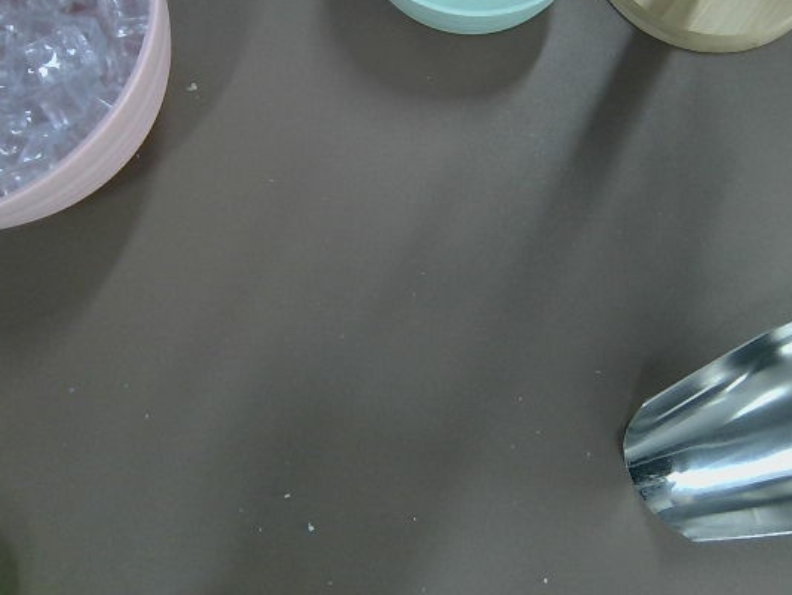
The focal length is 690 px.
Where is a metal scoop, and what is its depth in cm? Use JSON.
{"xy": [780, 434], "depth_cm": 33.9}
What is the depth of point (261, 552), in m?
0.337
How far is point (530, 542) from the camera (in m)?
0.342
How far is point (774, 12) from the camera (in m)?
0.406
